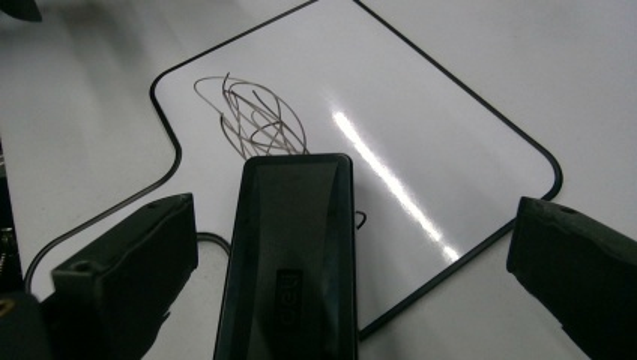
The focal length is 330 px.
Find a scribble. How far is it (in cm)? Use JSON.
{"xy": [263, 131], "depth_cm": 19.0}
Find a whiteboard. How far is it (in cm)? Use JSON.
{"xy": [449, 164], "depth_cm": 16.8}
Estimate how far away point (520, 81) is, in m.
0.193
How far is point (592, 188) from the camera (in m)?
0.157
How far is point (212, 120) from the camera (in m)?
0.199
